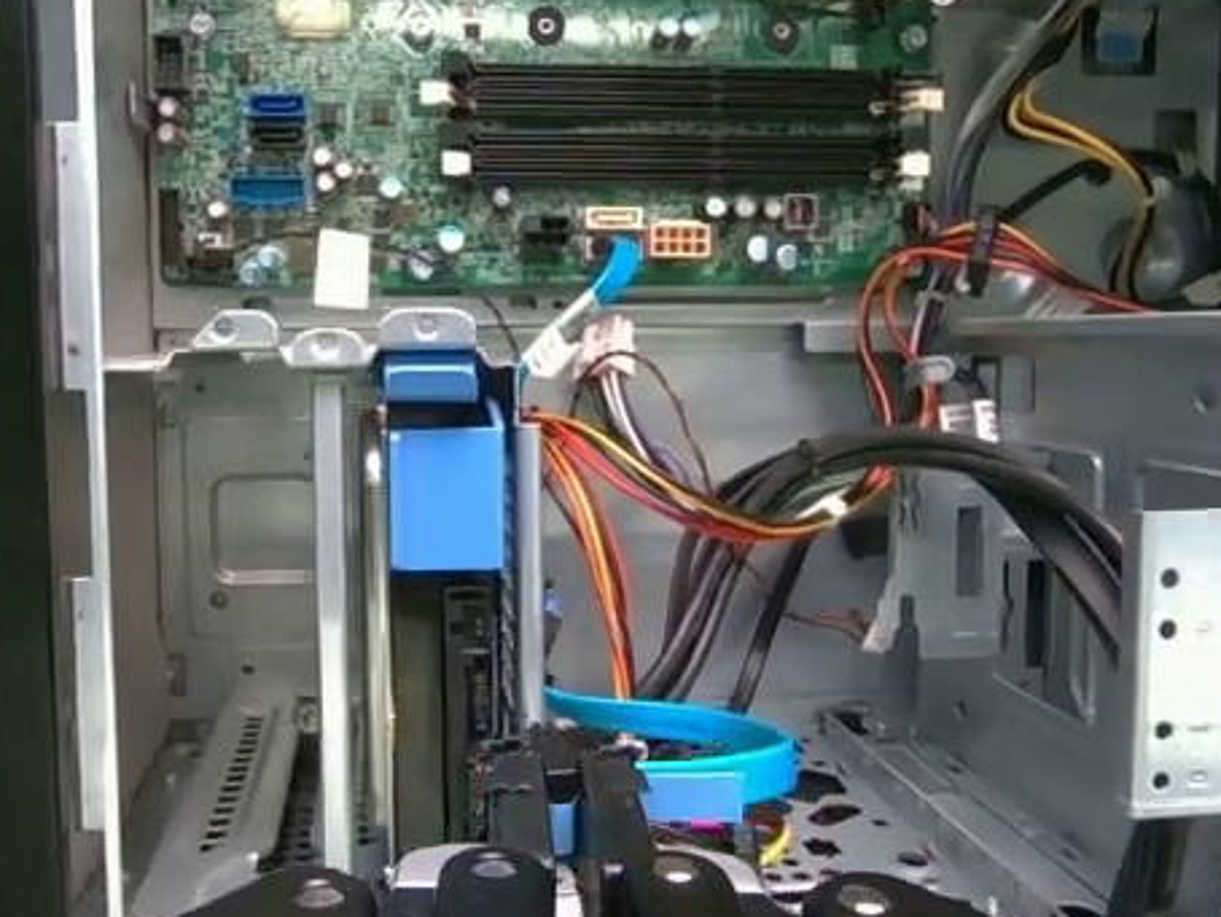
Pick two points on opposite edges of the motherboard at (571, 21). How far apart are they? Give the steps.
Physical span ≈ 24.6 cm
Edges: (151, 21), (929, 21)
Span in the image = 929 − 151 = 778 px
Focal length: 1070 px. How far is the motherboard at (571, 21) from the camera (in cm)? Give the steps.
Distance = focal length × physical span ÷ span in the image = 1070 × 24.6 ÷ 778 = 33.8 cm
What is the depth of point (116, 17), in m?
0.284
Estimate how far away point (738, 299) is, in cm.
35.4
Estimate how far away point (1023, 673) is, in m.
0.365
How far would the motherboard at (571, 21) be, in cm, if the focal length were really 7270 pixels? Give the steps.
Distance = focal length × physical span ÷ span in the image = 7270 × 24.6 ÷ 778 = 229.9 cm
